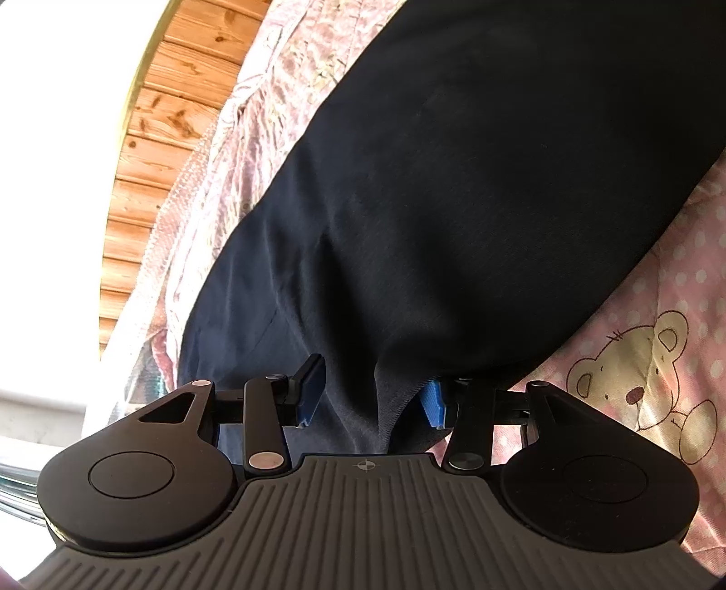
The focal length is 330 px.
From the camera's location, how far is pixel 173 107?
1.537ft

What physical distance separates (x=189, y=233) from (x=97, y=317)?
371mm

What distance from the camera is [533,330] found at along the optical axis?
0.377ft

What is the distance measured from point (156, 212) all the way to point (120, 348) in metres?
0.31

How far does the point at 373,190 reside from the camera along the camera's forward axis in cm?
19.1

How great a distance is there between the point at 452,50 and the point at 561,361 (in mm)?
177

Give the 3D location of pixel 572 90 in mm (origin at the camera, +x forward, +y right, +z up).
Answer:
(106, 86, 84)

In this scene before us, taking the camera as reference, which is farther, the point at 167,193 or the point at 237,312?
the point at 167,193

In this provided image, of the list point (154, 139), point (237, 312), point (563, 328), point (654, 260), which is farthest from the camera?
point (154, 139)

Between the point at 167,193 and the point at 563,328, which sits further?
the point at 167,193

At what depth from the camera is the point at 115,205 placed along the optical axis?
20.36 inches

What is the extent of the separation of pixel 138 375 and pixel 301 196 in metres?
0.76

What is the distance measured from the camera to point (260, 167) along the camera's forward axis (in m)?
0.37

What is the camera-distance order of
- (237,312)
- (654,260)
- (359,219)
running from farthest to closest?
1. (237,312)
2. (359,219)
3. (654,260)

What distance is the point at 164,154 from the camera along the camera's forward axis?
515mm

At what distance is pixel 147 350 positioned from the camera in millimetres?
709

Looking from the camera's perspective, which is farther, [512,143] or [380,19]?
[380,19]

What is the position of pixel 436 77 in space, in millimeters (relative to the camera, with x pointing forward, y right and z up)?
(168, 38, 124)

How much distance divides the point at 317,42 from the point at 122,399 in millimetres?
884

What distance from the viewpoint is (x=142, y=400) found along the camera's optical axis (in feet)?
2.32

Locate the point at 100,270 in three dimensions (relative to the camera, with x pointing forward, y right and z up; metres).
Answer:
(0.574, -0.605, 0.039)

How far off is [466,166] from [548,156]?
0.04 metres

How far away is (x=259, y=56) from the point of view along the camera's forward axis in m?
0.44
